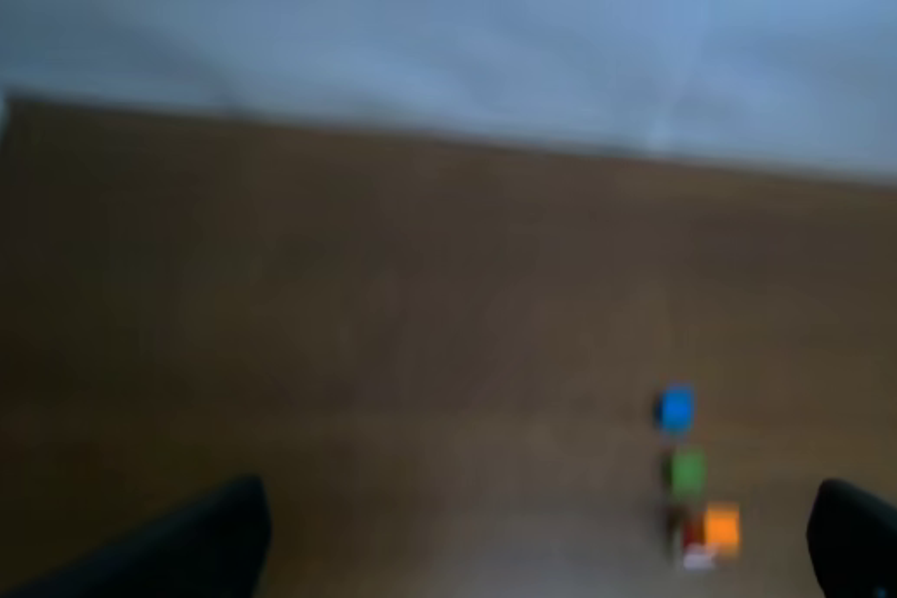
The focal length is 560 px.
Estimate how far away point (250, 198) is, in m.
0.613
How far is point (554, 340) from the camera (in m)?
0.577
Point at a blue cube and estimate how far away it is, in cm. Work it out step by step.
Pixel: (677, 399)
Opposite edges: (676, 385), (676, 434)
Span in the image = 434 − 385 = 49 px
True span ≈ 4.7 cm
Depth = focal length × true span / span in the image = 560 × 4.7 / 49 = 53.7 cm
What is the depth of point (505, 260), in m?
0.621
